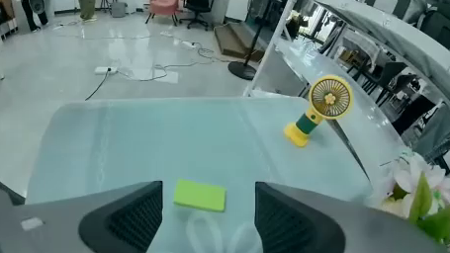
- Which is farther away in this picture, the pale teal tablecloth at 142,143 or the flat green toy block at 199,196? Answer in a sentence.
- The pale teal tablecloth lies farther out.
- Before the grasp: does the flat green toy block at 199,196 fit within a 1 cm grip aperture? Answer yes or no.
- No.
